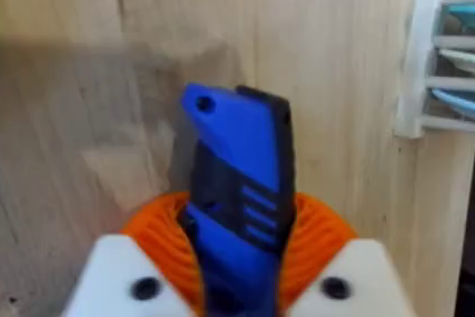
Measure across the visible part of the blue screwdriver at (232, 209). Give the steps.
Real span ≈ 4.7 cm
Edges: (184, 210), (293, 208)
Span in pixels = √((293 - 184)² + (210 - 208)²) = 109 px
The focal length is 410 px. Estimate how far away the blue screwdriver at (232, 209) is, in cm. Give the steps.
Depth = focal length · real span / span in pixels = 410 · 4.7 / 109 = 17.7 cm
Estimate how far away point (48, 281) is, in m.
0.169
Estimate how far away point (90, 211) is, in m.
0.171
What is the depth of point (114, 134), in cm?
16.8
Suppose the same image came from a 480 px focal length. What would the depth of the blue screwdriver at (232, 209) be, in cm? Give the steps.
Depth = focal length · real span / span in pixels = 480 · 4.7 / 109 = 20.7 cm
